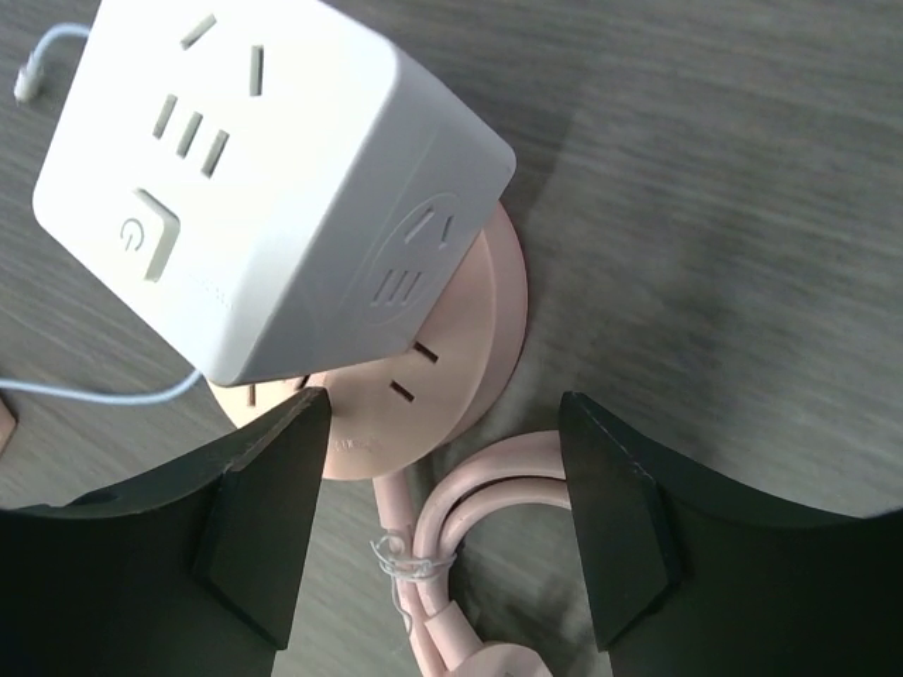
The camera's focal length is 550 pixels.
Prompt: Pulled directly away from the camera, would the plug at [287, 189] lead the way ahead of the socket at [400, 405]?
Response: No

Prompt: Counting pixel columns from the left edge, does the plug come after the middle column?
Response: No

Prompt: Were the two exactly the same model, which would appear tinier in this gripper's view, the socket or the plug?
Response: The socket

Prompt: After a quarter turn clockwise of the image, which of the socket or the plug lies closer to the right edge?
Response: The plug

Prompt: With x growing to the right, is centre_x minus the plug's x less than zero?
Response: No

